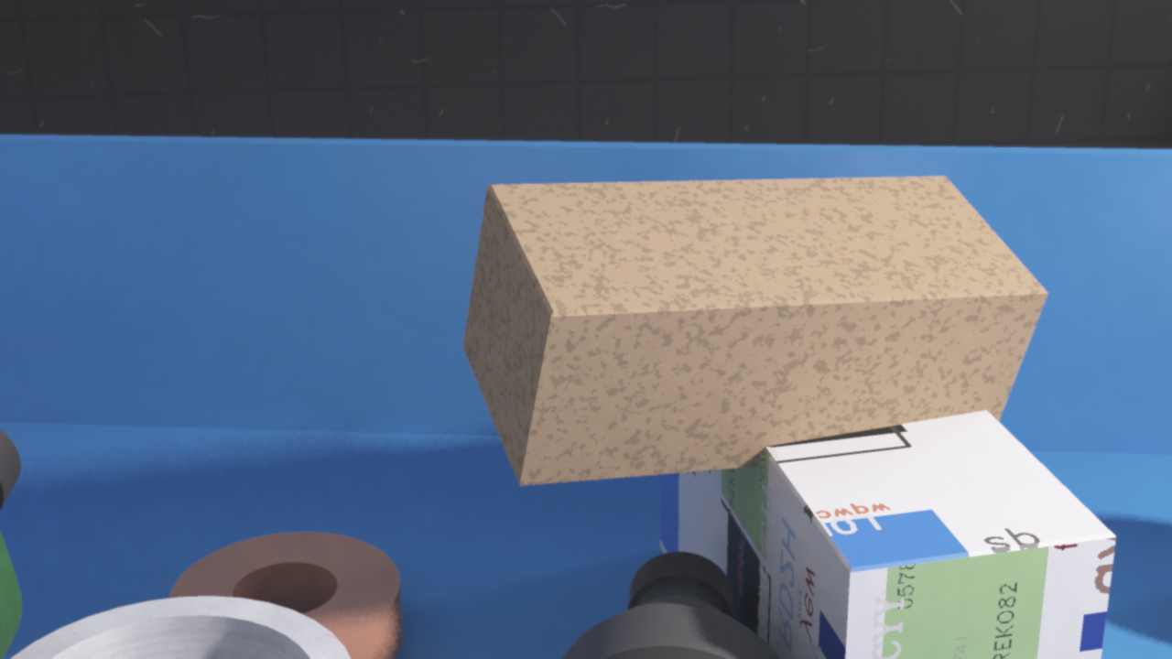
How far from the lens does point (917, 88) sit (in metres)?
1.035

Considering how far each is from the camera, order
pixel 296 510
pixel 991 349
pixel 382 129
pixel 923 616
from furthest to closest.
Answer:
pixel 382 129 → pixel 296 510 → pixel 991 349 → pixel 923 616

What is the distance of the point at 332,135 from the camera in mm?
1025

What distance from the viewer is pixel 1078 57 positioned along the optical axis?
3.390 feet

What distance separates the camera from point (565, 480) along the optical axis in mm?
440

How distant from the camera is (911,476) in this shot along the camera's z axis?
0.438 meters

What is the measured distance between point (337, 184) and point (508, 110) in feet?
1.333

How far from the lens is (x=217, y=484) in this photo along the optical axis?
63.1 centimetres

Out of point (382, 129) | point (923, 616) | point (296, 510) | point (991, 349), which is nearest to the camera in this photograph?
point (923, 616)

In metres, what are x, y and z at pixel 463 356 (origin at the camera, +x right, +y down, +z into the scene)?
(-0.047, 0.010, 0.652)

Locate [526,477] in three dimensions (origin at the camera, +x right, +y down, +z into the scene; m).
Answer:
(-0.015, 0.038, 0.435)

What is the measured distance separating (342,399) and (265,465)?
0.134ft

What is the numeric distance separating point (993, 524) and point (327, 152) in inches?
12.06

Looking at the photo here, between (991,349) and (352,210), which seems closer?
(991,349)

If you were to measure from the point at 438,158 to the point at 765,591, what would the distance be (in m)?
0.229

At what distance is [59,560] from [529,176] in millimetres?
211

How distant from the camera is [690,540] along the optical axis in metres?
0.541

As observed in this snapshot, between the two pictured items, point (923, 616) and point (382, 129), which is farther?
point (382, 129)

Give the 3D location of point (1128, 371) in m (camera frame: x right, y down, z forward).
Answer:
(0.200, 0.015, 0.630)

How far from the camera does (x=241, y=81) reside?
1.009m

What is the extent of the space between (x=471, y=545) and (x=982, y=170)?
22.3 cm

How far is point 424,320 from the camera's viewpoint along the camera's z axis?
2.125ft
